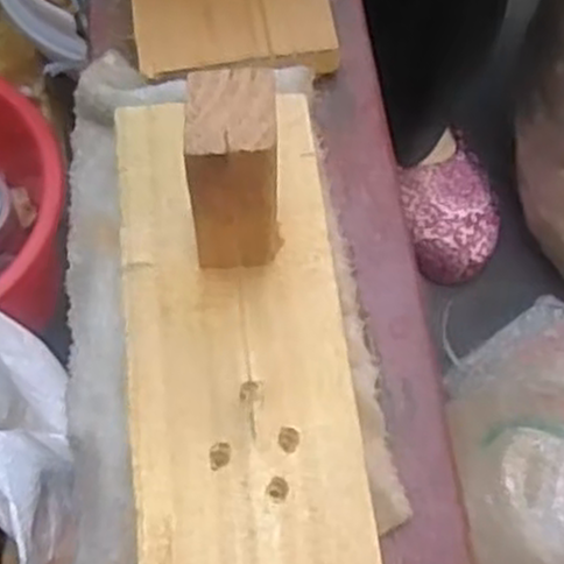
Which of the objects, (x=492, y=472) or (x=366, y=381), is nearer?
(x=366, y=381)

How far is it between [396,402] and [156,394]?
86 millimetres

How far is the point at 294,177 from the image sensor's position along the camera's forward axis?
328 mm

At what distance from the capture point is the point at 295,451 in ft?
0.950

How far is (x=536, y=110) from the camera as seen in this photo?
28.74 inches

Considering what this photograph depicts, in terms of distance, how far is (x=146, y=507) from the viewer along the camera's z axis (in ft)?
0.918

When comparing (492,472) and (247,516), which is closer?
(247,516)

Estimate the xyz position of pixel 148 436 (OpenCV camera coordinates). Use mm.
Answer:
(-42, 48, 289)

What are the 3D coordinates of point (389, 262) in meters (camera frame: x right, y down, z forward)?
(0.039, -0.007, 0.348)

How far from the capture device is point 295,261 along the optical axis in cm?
31.7

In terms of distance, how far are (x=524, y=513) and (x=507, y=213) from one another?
476mm

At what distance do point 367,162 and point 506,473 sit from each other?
0.157 m

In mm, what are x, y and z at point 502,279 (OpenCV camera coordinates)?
(191, -3, 832)

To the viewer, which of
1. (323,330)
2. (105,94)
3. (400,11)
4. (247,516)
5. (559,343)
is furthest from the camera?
(400,11)

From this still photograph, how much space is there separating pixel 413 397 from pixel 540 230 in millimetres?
495

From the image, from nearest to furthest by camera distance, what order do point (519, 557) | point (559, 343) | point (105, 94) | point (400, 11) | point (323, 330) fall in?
point (323, 330) → point (105, 94) → point (519, 557) → point (559, 343) → point (400, 11)

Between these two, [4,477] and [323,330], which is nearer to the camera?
[323,330]

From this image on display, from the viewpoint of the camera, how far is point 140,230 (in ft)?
1.056

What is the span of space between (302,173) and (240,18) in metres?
0.086

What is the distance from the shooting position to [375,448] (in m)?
0.313

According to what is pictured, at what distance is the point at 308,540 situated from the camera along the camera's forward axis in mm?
278

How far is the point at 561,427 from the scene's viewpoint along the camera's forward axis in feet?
1.441

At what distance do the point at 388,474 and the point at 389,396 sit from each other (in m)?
0.029
